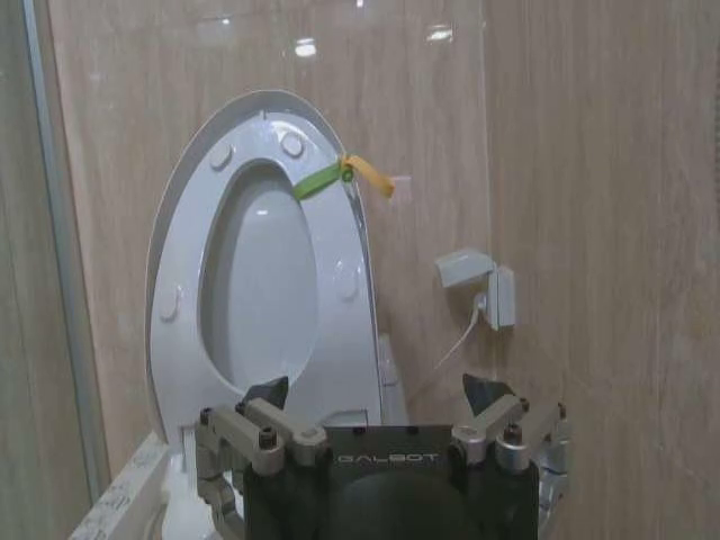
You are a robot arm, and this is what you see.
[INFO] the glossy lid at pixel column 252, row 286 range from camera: 65.2 cm
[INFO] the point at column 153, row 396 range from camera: 60.0 cm
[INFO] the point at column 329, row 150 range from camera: 62.0 cm
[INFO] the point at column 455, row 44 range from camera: 88.1 cm
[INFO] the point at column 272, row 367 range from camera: 64.8 cm
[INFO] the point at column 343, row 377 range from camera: 57.4 cm
